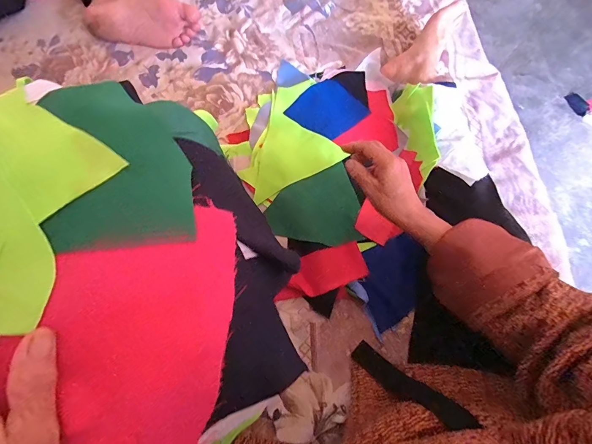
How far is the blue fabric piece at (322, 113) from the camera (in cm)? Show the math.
Edges: (302, 126), (343, 86)
Real size: about 11.2 cm
Apparent size = sqrt((343 - 302)^2 + (126 - 86)^2) = 57 px
Focal length: about 320 px
Depth = focal length * real size / apparent size = 320 * 11.2 / 57 = 62.9 cm
